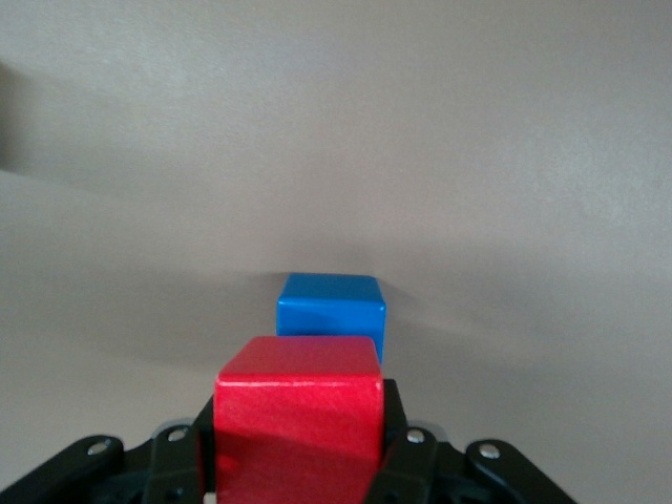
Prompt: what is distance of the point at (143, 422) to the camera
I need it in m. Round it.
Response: It's 0.25 m away.

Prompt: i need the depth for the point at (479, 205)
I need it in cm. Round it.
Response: 22 cm, roughly.

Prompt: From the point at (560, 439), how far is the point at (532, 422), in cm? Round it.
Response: Approximately 2 cm.

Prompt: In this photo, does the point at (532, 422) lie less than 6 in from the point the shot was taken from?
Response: no

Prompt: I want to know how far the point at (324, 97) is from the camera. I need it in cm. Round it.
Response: 21 cm from the camera.

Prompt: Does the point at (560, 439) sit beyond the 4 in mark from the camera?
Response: yes

